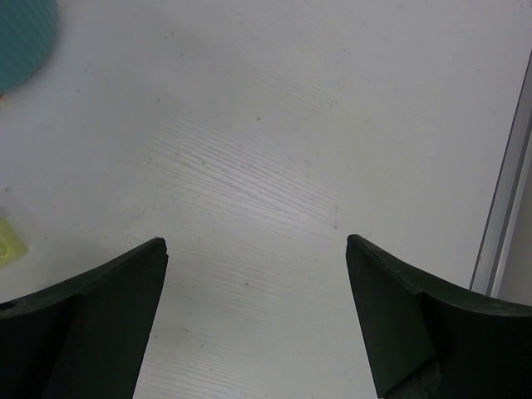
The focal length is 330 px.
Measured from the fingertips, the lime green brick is 7.6 in away.
